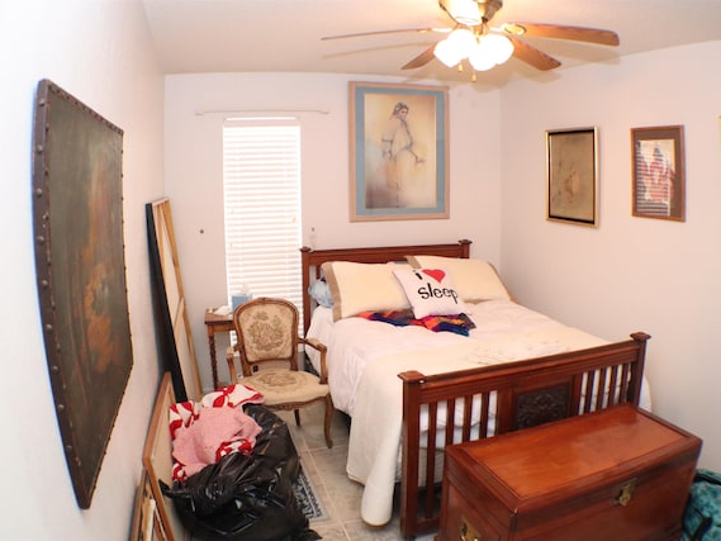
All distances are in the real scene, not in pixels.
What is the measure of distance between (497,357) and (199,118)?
2.68 metres

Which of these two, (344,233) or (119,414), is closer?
(119,414)

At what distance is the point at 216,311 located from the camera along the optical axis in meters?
4.10

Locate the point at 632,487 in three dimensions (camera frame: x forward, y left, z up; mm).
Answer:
(2274, -1121, -891)

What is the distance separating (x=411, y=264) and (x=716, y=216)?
2.04 meters

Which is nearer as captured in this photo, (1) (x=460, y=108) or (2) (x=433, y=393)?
(2) (x=433, y=393)

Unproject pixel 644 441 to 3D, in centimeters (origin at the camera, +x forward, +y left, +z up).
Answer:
(245, -126, -76)

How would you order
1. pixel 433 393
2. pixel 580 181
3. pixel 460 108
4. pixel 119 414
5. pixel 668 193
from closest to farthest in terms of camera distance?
pixel 119 414, pixel 433 393, pixel 668 193, pixel 580 181, pixel 460 108

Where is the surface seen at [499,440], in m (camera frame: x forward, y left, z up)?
(2.45, -0.62, -0.75)

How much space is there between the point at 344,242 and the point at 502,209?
1.45 meters

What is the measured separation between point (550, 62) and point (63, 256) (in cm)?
219

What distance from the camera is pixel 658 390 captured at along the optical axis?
132 inches

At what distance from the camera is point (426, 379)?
97.1 inches

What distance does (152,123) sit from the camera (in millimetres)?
3186

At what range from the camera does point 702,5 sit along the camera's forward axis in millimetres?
2391

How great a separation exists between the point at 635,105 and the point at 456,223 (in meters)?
1.69

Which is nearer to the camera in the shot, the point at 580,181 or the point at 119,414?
the point at 119,414

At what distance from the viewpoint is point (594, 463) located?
2.27 meters

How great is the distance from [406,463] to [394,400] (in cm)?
28

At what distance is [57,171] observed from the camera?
107cm

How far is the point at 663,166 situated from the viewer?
3247 mm

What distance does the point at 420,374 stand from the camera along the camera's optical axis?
245 cm

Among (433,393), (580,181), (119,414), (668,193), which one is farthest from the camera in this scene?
(580,181)
